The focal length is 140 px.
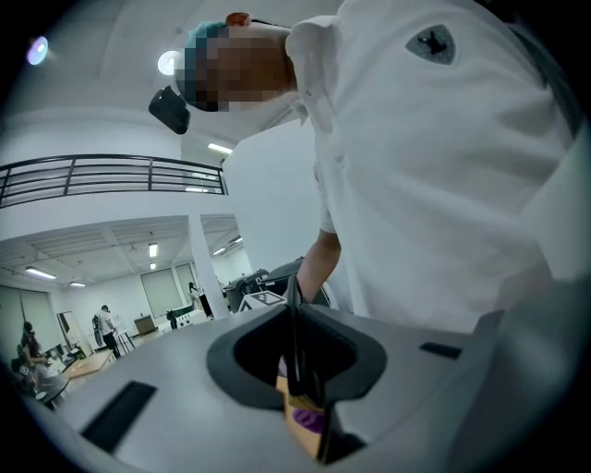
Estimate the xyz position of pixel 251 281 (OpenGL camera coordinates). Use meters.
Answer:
(-0.544, -0.593, -1.735)

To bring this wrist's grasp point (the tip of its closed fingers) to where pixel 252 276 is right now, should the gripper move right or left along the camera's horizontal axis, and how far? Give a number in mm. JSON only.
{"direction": "left", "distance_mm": 558}

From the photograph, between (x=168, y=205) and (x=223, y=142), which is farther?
(x=223, y=142)

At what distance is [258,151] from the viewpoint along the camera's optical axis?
2177 mm

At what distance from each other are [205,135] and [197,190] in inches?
67.40

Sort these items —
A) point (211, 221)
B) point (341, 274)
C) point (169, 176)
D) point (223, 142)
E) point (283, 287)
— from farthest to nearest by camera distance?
point (223, 142) → point (211, 221) → point (169, 176) → point (341, 274) → point (283, 287)

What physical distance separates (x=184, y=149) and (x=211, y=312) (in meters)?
3.801

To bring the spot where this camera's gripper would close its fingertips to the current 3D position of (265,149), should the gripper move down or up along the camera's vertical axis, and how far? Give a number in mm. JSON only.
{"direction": "up", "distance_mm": 1510}

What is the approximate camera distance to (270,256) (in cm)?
230.2

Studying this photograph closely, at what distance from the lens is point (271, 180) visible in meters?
2.084

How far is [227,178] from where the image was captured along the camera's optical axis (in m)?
2.735

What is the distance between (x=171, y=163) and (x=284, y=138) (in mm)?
2196

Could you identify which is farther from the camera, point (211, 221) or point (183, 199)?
point (211, 221)

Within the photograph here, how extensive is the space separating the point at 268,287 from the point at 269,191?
1472 millimetres

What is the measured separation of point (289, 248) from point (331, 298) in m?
0.920

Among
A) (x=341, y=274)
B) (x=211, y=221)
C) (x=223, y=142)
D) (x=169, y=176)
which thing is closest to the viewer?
(x=341, y=274)

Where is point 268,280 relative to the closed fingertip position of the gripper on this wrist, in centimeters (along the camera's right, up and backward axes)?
(-25.5, -38.6, -122.2)

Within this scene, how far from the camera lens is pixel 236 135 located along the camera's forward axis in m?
3.221

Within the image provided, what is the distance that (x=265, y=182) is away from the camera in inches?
85.08

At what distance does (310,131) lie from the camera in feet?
5.436

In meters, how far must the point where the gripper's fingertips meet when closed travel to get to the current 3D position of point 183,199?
2.734

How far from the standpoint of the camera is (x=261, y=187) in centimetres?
221.3

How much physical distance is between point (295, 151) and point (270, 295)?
2.040 metres

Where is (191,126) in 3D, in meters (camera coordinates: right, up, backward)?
(-2.380, 2.585, -2.310)

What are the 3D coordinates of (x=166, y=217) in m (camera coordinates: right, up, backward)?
(-1.984, 0.292, -1.732)

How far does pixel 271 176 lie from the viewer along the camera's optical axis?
207.5cm

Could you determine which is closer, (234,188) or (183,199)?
(183,199)
